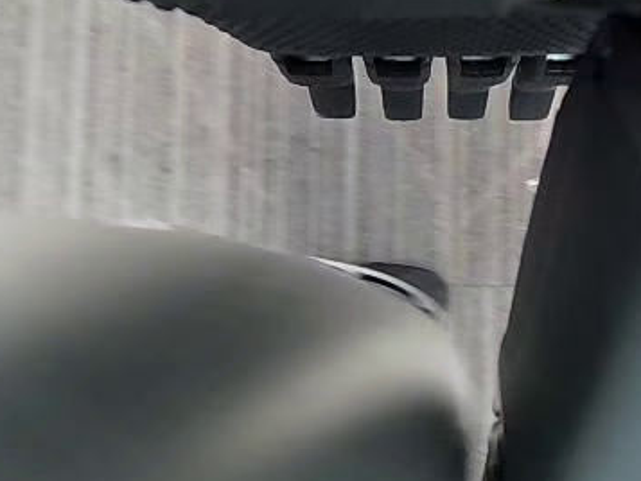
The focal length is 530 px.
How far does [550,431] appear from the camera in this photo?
0.205 feet

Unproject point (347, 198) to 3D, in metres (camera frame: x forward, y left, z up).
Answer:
(0.644, -0.033, 0.051)

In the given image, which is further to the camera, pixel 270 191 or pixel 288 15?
pixel 270 191

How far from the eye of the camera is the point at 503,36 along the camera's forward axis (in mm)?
67

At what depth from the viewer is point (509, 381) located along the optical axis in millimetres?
75

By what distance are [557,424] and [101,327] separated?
5.4 centimetres

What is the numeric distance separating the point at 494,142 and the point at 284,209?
265 millimetres

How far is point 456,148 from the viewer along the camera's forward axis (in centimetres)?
62.7

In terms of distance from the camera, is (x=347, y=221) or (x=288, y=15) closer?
(x=288, y=15)

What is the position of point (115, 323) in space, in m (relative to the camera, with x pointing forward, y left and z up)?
(0.069, 0.023, -0.010)

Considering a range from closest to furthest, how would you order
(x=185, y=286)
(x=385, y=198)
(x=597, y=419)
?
1. (x=597, y=419)
2. (x=185, y=286)
3. (x=385, y=198)

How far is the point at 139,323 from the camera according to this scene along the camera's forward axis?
0.070m

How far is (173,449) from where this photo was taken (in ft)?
0.212

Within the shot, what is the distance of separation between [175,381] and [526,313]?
45 mm

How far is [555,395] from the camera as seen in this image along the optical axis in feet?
0.200

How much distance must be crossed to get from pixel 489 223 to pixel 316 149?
0.740 feet

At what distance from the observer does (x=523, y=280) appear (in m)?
0.075

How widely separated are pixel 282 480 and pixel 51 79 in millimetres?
736

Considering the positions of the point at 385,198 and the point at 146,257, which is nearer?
the point at 146,257

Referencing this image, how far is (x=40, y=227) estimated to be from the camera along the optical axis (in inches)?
3.47

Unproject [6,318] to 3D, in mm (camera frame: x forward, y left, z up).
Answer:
(64, 32, -8)

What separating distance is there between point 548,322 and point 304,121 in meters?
0.612

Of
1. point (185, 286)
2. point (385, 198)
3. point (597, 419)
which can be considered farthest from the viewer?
point (385, 198)
